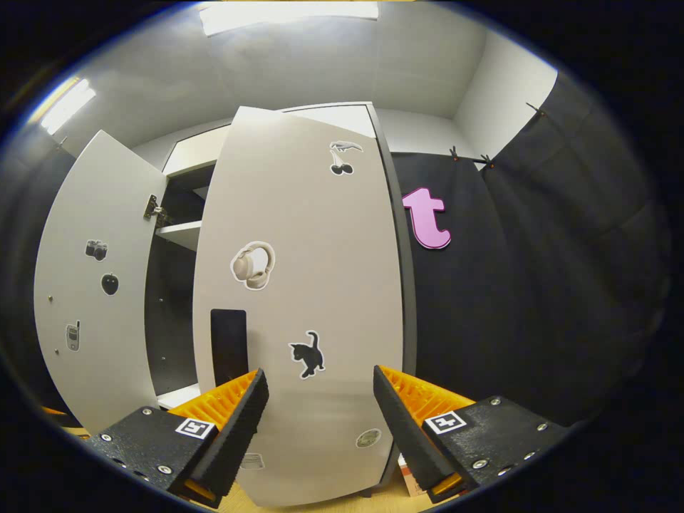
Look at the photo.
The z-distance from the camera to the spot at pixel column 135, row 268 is 30.4 cm.
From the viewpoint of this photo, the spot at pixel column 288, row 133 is 31.8 cm away.
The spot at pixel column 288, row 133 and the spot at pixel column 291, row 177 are 11.0 cm apart.
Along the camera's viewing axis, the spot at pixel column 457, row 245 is 74.0 cm out.
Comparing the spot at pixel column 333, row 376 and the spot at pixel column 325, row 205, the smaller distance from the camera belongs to the spot at pixel column 333, row 376.
